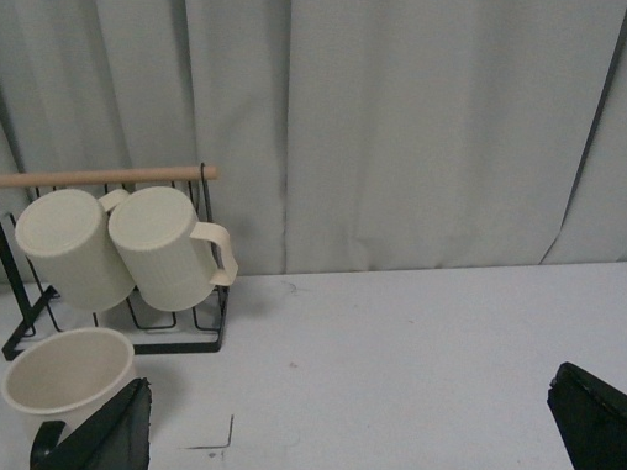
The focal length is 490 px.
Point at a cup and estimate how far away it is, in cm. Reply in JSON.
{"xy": [162, 241], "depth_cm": 40.7}
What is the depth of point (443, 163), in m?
0.535
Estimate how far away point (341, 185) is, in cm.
54.3
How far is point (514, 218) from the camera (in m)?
0.584
